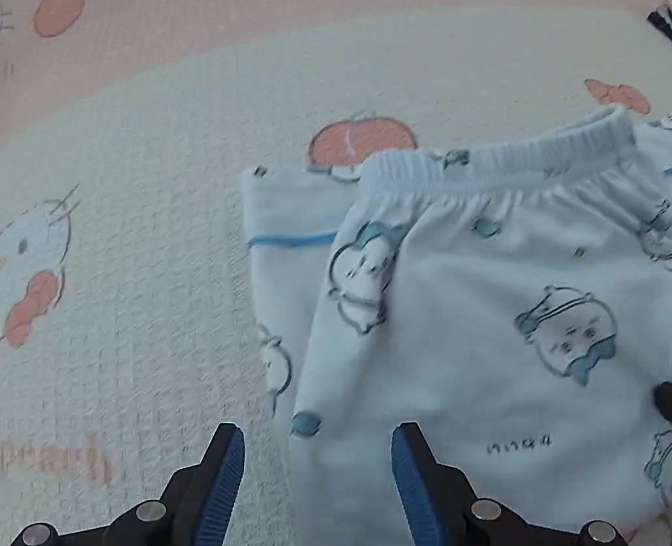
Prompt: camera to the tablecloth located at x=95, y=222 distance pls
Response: 23.2 cm

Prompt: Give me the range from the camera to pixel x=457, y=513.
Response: 7.2 cm

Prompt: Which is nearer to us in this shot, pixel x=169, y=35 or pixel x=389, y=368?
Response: pixel x=389, y=368

